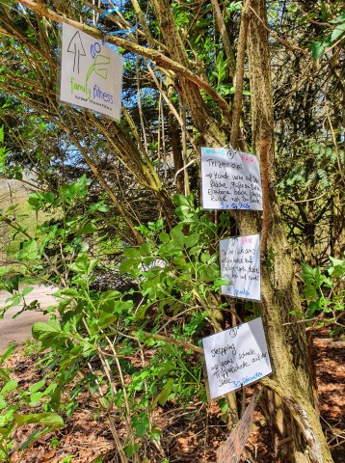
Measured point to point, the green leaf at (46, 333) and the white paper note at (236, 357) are 1.5 feet apart.
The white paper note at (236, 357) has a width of 0.7 feet.
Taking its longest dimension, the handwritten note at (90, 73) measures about 0.8 feet.
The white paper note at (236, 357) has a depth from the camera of 4.4 feet.
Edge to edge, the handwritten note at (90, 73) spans 0.5 feet.
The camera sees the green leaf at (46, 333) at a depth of 4.0 feet.
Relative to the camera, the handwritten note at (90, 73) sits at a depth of 4.3 feet.
